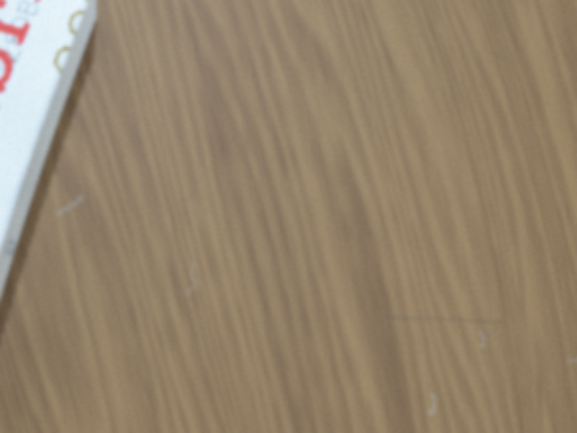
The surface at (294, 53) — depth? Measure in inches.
6.1 in
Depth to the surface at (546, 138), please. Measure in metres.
0.175 m
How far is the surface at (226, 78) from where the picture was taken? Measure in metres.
0.150 m
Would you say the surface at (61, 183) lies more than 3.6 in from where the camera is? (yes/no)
yes
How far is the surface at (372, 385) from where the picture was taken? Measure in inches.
6.0 in
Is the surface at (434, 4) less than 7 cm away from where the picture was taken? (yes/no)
no
